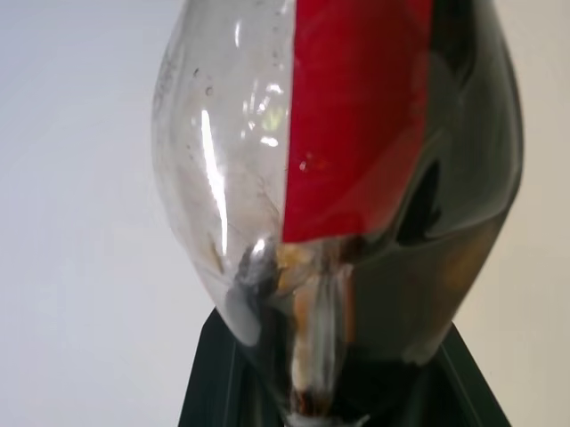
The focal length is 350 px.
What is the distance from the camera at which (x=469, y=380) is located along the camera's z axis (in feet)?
0.212

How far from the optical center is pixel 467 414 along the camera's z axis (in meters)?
0.060

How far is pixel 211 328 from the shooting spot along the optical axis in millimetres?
70

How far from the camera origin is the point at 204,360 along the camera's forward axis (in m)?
0.066

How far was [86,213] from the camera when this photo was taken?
0.312 meters

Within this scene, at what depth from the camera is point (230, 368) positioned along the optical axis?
6.4cm

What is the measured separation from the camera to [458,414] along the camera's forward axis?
6.1cm

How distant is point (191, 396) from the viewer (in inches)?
2.38

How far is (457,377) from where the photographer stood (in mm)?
64
